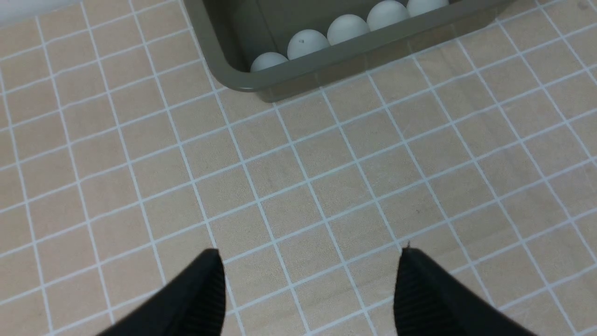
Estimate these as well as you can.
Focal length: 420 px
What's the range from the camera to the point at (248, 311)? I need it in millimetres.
337 mm.
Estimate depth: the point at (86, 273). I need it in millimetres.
350 mm.
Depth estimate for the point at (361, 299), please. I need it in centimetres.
33.8 cm.
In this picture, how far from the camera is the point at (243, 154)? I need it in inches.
15.0 in.
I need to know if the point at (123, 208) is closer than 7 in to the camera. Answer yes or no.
No.
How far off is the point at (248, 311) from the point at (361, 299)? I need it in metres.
0.090 m.
